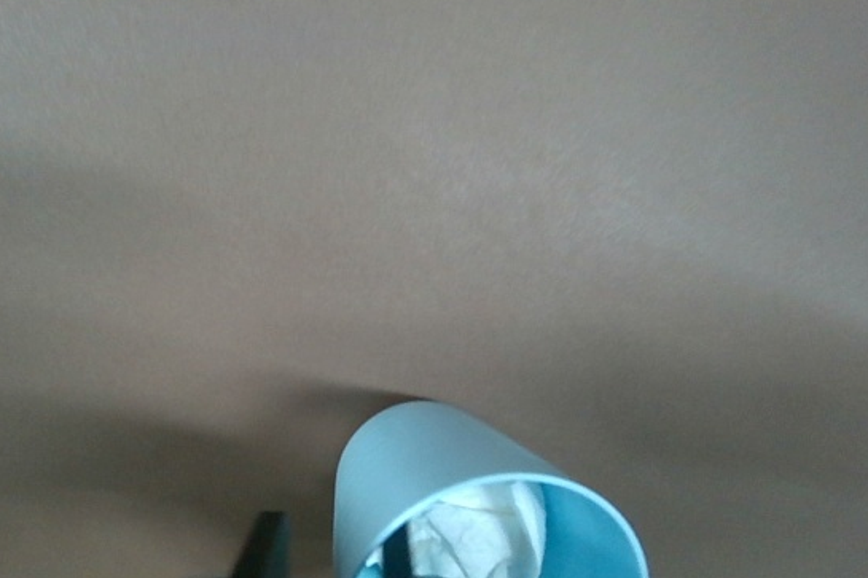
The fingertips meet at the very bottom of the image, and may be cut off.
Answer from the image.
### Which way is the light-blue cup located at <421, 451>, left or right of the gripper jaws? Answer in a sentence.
In this image, the light-blue cup located at <421, 451> sits on the gripper's right.

